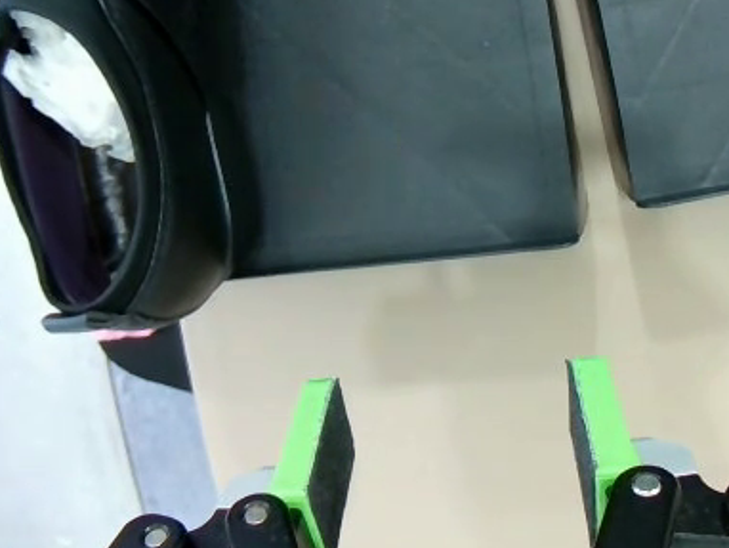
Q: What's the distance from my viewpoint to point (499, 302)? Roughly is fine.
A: About 33 cm.
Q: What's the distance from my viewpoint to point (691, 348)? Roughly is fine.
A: About 30 cm.
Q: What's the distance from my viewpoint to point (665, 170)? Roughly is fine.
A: About 24 cm.
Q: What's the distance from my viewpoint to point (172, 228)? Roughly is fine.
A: About 22 cm.
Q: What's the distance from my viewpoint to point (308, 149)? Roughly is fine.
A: About 27 cm.
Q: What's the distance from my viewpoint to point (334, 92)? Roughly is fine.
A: About 26 cm.
